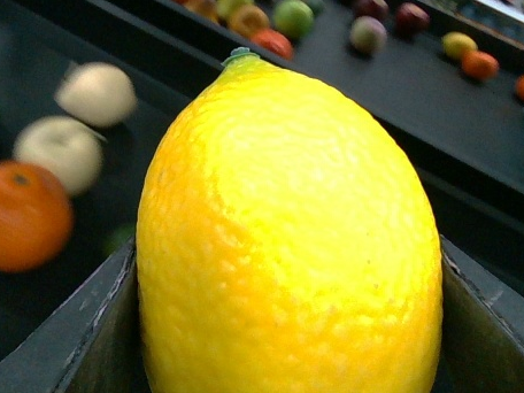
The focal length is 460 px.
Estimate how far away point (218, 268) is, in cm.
7.0
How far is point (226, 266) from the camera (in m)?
0.07
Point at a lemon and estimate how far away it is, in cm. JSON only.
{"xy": [291, 248], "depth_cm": 7.0}
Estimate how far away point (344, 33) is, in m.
1.16
